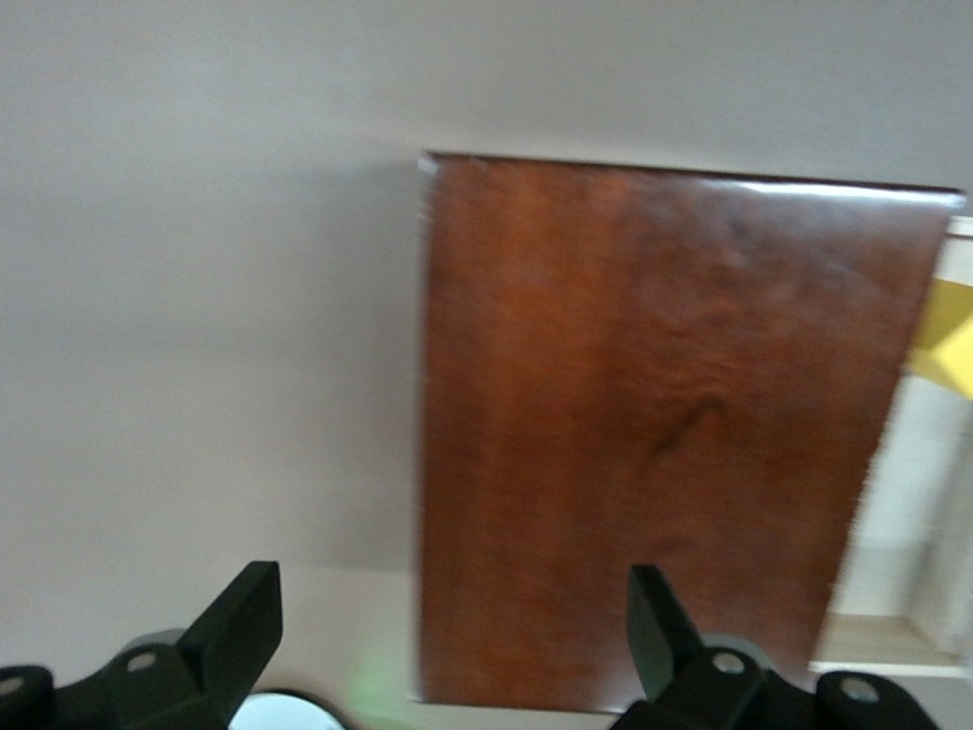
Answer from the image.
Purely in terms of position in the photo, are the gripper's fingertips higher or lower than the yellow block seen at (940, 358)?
lower
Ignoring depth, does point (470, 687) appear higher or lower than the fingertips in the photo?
lower
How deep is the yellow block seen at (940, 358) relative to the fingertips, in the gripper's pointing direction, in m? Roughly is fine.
0.19 metres
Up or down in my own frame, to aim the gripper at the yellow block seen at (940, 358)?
up
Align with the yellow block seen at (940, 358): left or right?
right
